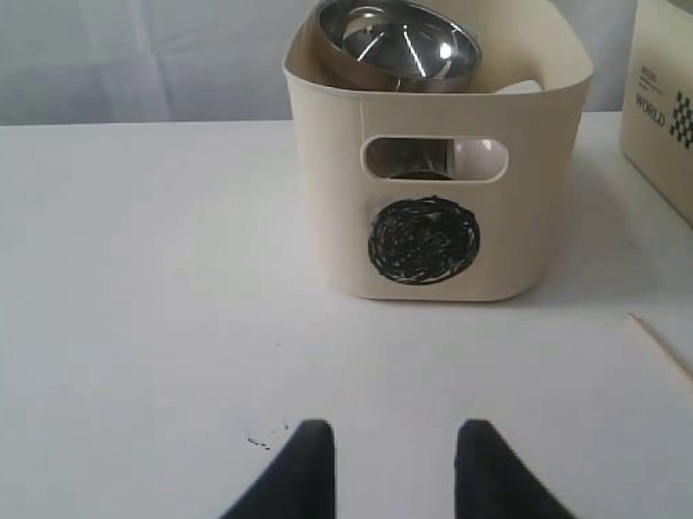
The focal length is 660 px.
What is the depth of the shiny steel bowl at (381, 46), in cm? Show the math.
Real size: about 12.0 cm
Edges: (315, 42), (479, 49)
Apparent size = sqrt((479 - 315)^2 + (49 - 42)^2) = 164 px
Distance = focal length * real size / apparent size = 660 * 12.0 / 164 = 48.3 cm
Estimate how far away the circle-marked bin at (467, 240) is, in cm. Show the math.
Real size: about 15.6 cm
Edges: (299, 150), (571, 150)
Apparent size = 571 - 299 = 272 px
Distance = focal length * real size / apparent size = 660 * 15.6 / 272 = 37.9 cm
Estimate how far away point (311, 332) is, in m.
0.406
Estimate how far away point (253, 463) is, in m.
0.321
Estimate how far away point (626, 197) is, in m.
0.561
